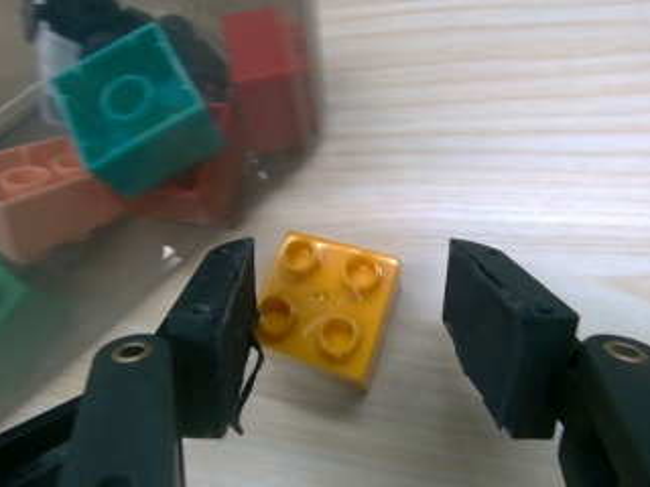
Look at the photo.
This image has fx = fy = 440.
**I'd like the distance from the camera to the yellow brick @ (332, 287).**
It's 97 millimeters away.

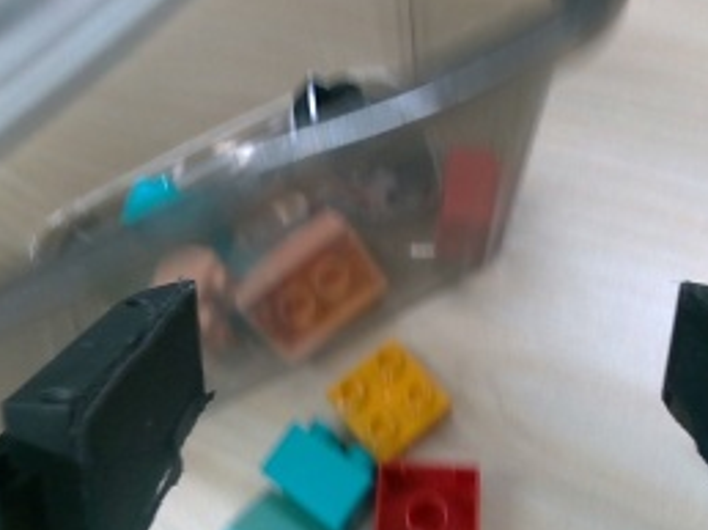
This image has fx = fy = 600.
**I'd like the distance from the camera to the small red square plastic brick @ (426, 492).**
It's 187 millimeters away.

